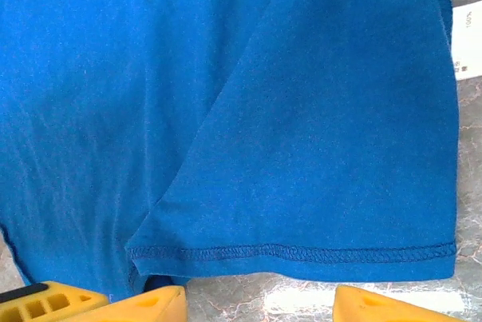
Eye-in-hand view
Query: Moving left or right — which one takes the gripper away from the straight stitched hem at pixel (303, 252)?
A) left
B) right
Result: A)
Query: Which way, left or right, should the straight stitched hem at pixel (303, 252) be dragged across the image to reach the white label at pixel (481, 37)?
A) right
B) left
Result: A)
Query: For moving the straight stitched hem at pixel (303, 252) to the white label at pixel (481, 37), state the direction in the image: up or down.
A) down
B) up
Result: B)
